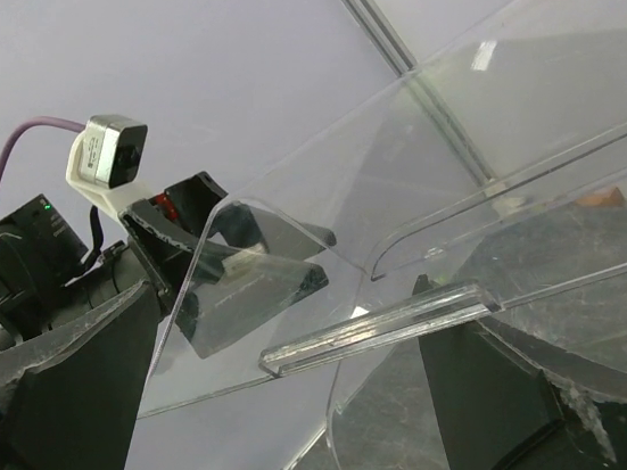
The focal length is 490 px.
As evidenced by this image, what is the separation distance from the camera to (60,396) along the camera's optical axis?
0.277ft

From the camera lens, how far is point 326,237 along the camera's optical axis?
39.5 cm

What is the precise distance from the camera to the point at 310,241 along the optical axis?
38.6 centimetres

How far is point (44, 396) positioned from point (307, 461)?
29.57 inches

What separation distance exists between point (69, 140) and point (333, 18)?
458 millimetres

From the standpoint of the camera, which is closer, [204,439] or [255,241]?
[255,241]

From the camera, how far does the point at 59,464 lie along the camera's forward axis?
84 millimetres

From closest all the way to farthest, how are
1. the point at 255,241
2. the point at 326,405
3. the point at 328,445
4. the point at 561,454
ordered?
the point at 561,454 → the point at 255,241 → the point at 328,445 → the point at 326,405

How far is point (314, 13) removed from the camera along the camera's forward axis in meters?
0.797

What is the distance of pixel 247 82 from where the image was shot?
30.07 inches

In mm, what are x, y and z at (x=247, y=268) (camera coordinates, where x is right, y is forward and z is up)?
(-39, 287, -19)

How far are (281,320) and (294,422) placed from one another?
0.632 meters

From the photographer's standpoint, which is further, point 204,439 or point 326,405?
point 326,405

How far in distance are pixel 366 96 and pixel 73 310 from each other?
645 millimetres

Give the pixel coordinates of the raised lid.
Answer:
(379,327)

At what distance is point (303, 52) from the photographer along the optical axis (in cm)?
79.5

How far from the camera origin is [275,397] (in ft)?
2.766

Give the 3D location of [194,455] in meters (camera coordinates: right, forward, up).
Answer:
(-0.197, 0.795, -0.363)
